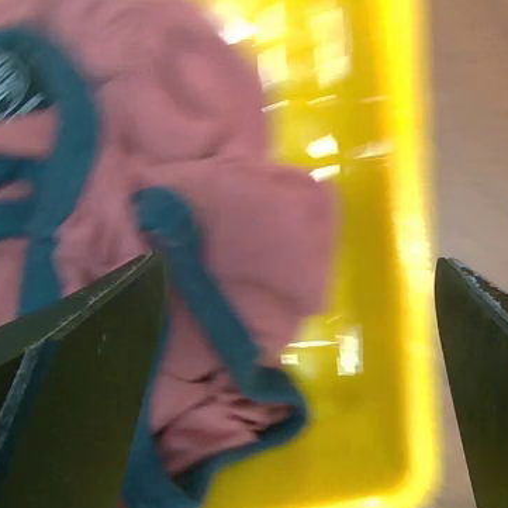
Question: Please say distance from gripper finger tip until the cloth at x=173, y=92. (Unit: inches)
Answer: 4.5 inches

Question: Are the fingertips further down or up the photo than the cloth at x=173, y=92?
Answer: down

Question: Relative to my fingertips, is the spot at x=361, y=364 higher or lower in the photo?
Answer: lower

